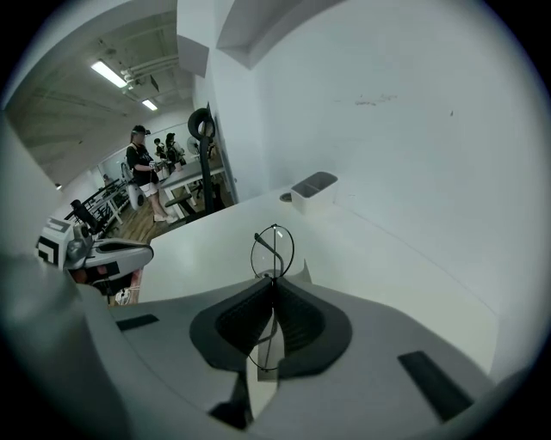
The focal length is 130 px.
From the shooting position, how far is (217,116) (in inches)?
20.52

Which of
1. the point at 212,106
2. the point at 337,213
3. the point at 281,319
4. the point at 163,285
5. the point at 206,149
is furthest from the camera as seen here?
the point at 212,106

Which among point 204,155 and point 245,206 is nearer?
point 245,206

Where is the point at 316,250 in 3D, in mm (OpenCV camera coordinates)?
(83, 68, 257)

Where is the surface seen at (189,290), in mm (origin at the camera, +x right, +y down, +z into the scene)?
(-173, 145, 212)

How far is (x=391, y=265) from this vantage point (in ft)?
0.638

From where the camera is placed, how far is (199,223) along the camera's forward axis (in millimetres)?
377

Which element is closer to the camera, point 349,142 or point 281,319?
point 281,319

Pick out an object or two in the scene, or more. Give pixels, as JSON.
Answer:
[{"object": "glasses", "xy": [273, 248]}]

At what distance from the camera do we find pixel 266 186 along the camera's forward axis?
789 mm

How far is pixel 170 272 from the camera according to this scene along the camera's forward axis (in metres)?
0.243

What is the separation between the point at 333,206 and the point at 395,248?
0.651 feet

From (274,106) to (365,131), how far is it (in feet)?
1.234

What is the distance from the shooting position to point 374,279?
0.185 meters

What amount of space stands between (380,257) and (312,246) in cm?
14.2

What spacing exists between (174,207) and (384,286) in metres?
1.461

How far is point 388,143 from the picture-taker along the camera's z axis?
7.08 inches

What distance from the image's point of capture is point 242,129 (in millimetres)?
561
